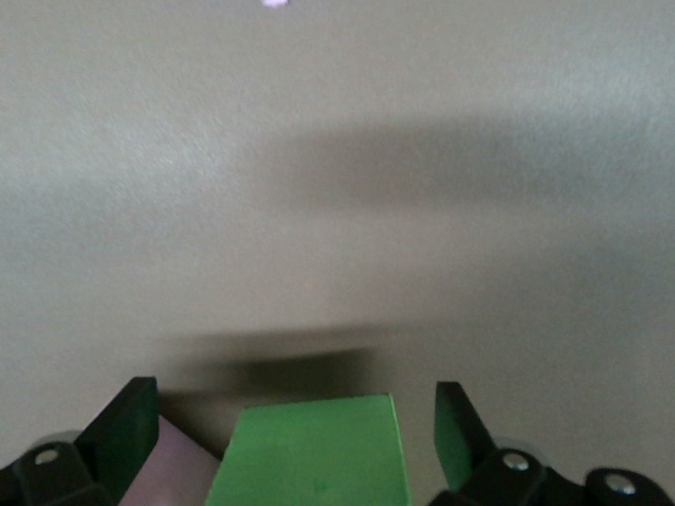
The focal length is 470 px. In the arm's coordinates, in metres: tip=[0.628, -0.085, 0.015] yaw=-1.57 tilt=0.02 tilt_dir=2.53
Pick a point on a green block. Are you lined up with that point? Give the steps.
Green block: at (310, 459)
Spot straight below the gripper: (301, 379)
Gap right in the picture ≈ 0.005 m
Gap up in the picture ≈ -0.012 m
Picture right, in the arm's axes = (cos(yaw), sin(yaw)) = (cos(-1.57), sin(-1.57)) = (0.001, -1.000)
Picture up, in the arm's axes = (-sin(yaw), cos(yaw)) = (1.000, 0.001)
Move = gap right × picture right + gap up × picture up = 0.005 × (0.001, -1.000) + (-0.012) × (1.000, 0.001) = (-0.012, -0.005) m
Goal = tip + move = (0.628, -0.085) + (-0.012, -0.005) = (0.616, -0.090) m
Distance to move = √((-0.012)² + (-0.005)²) = 0.013 m
Lined up (within 0.02 m)? 0.013 < 0.02, so yes
